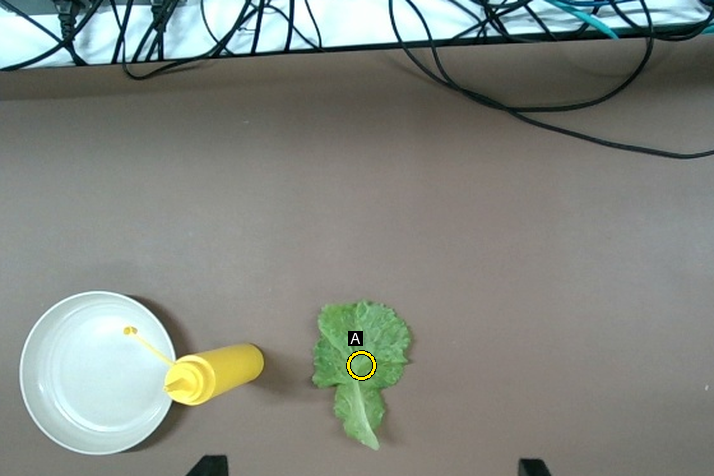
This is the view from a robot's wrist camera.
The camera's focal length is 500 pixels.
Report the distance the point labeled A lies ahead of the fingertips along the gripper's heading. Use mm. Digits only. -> 407
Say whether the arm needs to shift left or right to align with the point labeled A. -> left
